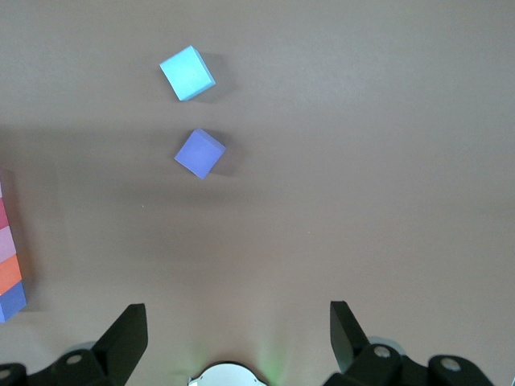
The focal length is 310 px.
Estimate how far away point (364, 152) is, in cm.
57.6
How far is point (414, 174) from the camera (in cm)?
58.9
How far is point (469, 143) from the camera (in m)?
0.571
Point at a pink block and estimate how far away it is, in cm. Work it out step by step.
Pixel: (8, 249)
Endpoints: (8, 227), (8, 258)
Apparent size = 258 - 227 = 31 px
Physical size ≈ 6.3 cm
Distance = focal length · physical size / apparent size = 310 · 6.3 / 31 = 63.0 cm
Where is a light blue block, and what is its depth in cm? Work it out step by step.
Pixel: (188, 75)
Endpoints: (176, 54), (198, 93)
Apparent size = √((198 - 176)² + (93 - 54)²) = 45 px
Physical size ≈ 6.6 cm
Distance = focal length · physical size / apparent size = 310 · 6.6 / 45 = 45.5 cm
